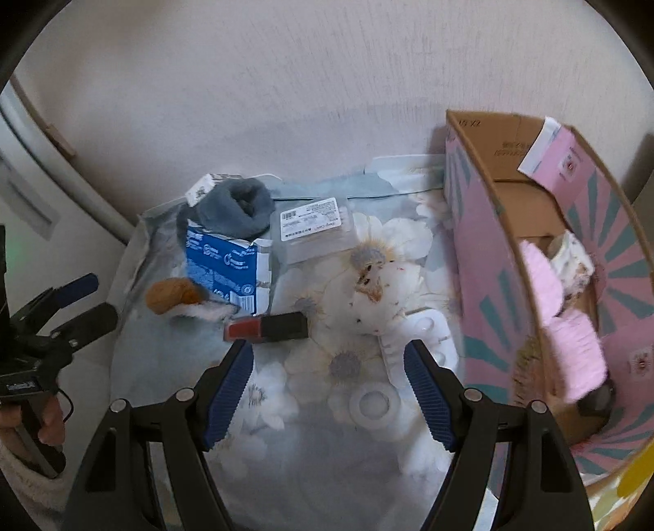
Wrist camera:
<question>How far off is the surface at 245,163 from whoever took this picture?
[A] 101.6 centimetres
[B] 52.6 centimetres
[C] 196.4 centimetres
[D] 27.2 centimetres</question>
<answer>D</answer>
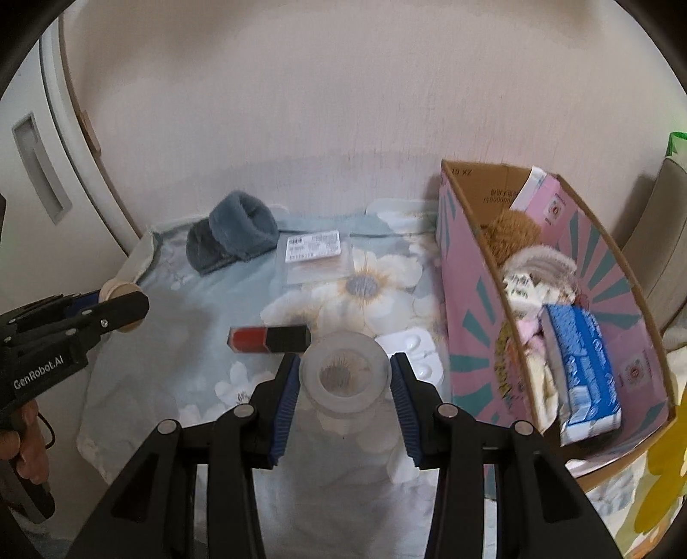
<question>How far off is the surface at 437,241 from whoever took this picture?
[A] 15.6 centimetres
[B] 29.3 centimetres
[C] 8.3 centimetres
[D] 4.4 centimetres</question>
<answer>B</answer>
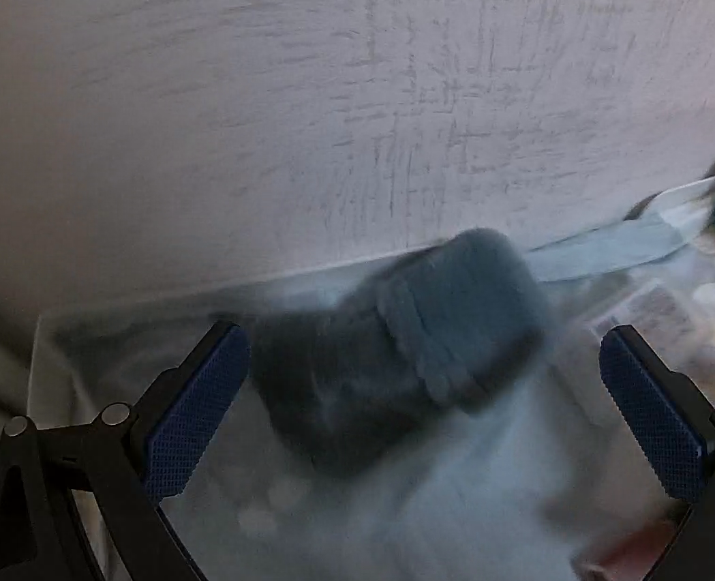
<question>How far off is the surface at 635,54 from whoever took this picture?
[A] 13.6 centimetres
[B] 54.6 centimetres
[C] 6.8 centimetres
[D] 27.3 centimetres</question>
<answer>A</answer>
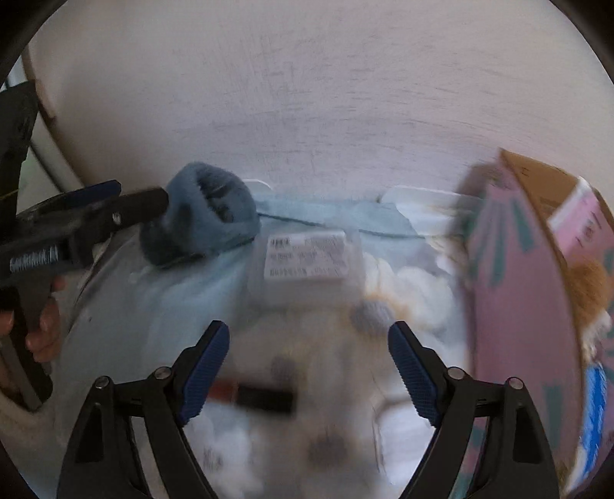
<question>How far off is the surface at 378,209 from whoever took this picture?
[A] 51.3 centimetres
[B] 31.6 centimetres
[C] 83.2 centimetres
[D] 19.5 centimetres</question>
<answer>D</answer>
